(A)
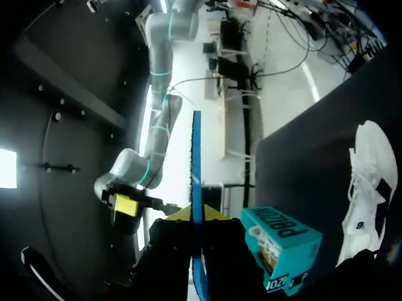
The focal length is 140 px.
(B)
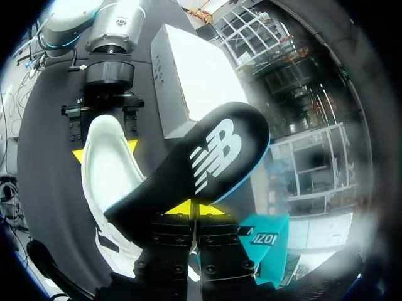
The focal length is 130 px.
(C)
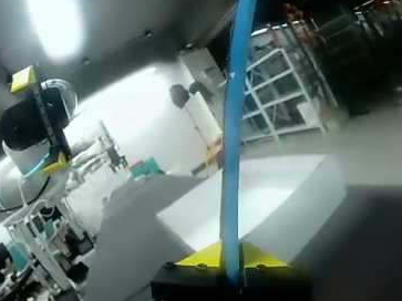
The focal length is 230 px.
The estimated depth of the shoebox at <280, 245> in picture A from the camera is 0.24 m.
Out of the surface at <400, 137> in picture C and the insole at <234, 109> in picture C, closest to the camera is the insole at <234, 109> in picture C.
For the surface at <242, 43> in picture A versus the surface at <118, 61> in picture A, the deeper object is the surface at <242, 43> in picture A.
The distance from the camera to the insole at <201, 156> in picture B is 0.10 m.
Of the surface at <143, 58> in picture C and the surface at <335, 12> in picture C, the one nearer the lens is the surface at <335, 12> in picture C.
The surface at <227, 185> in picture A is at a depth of 3.02 m.
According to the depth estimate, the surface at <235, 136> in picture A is 3.35 m from the camera.
